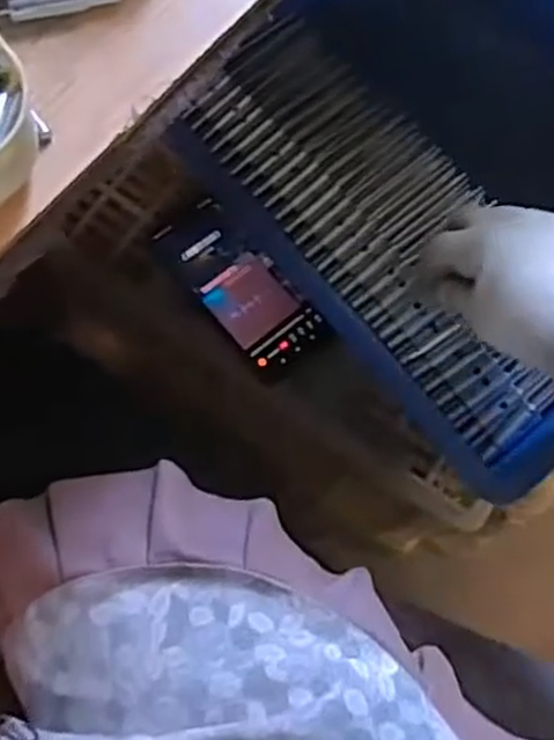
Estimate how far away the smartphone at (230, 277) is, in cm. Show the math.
Edges: (175, 214), (300, 357)
Physical size across the view ≈ 15.4 cm
Apparent size = √((300 − 175)² + (357 − 214)²) = 190 px
Focal length ≈ 800 px
Distance from the camera = focal length × physical size ÷ apparent size = 800 × 15.4 ÷ 190 = 64.8 cm
